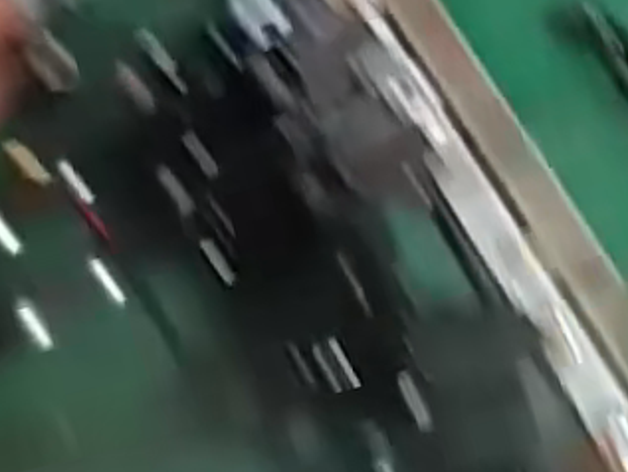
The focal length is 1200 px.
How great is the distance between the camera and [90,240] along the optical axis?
0.426 metres

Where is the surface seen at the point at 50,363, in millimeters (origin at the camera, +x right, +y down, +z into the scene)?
(-90, 44, 408)

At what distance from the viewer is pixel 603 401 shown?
41.2 cm

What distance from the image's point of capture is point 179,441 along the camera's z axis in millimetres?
396

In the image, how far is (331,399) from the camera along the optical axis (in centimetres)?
39.3

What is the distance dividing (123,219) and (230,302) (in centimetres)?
5.0

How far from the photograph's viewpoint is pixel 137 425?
0.399 metres

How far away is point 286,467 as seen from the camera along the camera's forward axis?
1.275 feet

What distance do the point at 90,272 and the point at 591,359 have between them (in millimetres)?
174

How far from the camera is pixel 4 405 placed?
1.313 feet

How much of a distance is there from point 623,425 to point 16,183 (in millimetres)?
228

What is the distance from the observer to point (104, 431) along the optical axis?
15.68 inches

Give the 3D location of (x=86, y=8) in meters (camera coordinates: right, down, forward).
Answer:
(-0.089, -0.089, 0.463)

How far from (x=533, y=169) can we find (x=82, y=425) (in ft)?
0.601

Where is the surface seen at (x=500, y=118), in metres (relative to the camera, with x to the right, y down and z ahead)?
(0.067, -0.043, 0.446)

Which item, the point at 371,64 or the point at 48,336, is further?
the point at 371,64

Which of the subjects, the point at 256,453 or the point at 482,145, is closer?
the point at 256,453

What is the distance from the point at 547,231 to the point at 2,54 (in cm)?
20.5

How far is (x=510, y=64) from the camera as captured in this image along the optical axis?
459 mm

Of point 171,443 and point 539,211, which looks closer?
point 171,443

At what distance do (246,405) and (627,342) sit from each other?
13.2cm
